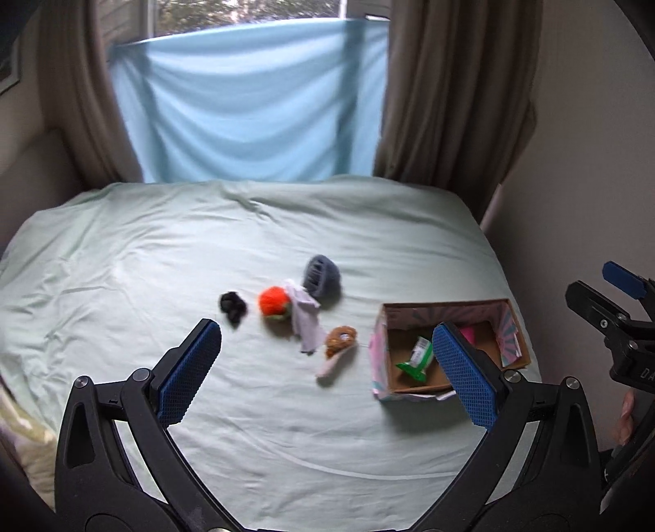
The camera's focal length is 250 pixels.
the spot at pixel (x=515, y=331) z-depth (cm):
41.4
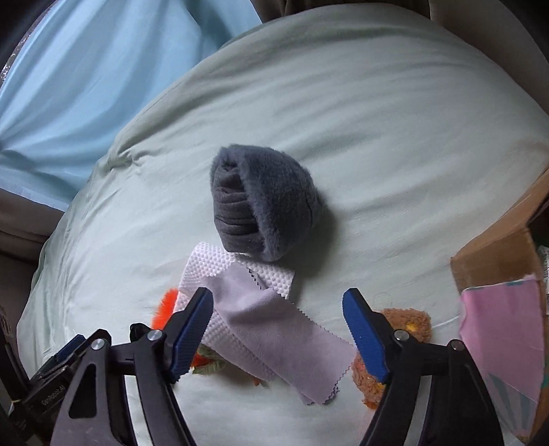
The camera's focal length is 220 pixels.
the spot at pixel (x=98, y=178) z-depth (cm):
40.5
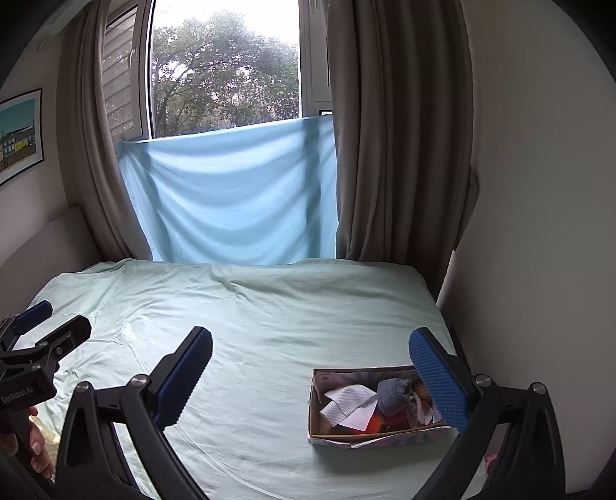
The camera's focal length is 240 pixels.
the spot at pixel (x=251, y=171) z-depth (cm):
102.3
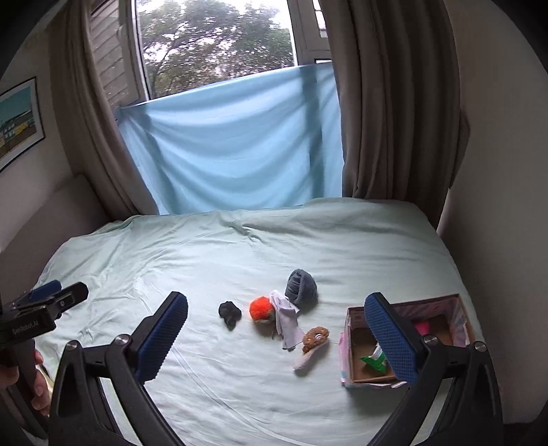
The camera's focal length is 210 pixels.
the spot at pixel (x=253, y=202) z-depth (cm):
119.0
